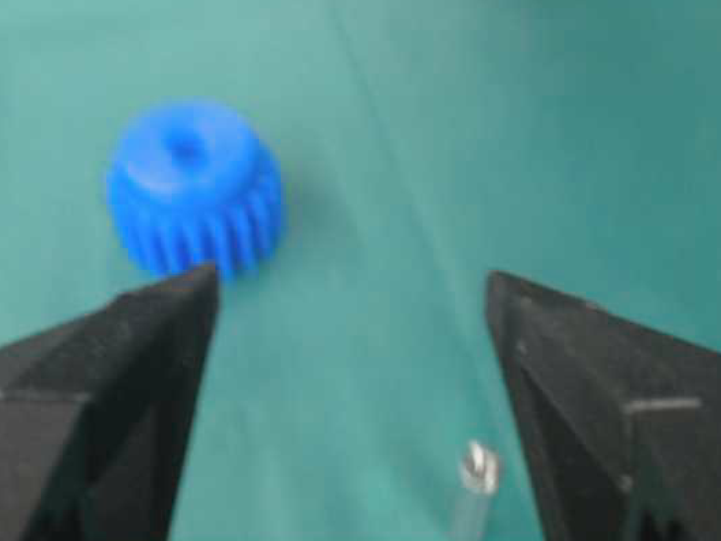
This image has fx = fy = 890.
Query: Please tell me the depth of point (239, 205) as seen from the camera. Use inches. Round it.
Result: Approx. 13in
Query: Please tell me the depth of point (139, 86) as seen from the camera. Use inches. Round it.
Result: Approx. 16in
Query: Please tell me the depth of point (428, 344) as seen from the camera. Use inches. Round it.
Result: Approx. 13in
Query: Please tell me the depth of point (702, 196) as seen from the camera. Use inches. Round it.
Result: Approx. 14in
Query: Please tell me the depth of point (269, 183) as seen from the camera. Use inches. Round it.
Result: Approx. 13in
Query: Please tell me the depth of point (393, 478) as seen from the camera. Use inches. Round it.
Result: Approx. 11in
